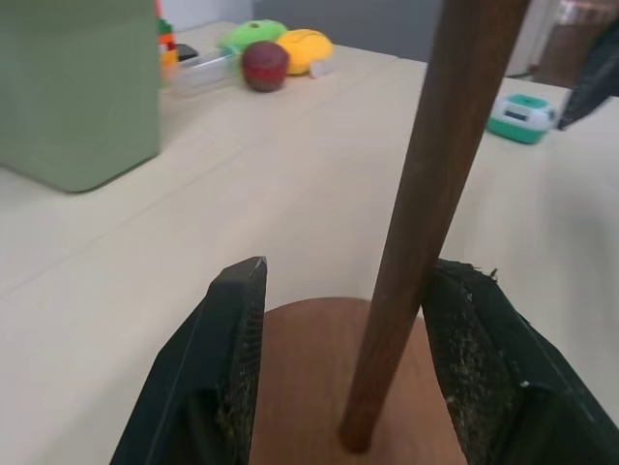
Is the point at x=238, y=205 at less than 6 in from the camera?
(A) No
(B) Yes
A
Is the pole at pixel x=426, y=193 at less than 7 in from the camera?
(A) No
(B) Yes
B
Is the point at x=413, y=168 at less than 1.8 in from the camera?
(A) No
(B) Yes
A
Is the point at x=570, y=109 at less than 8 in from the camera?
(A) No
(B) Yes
B
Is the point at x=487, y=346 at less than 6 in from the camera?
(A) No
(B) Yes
B
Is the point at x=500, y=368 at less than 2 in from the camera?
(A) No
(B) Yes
A
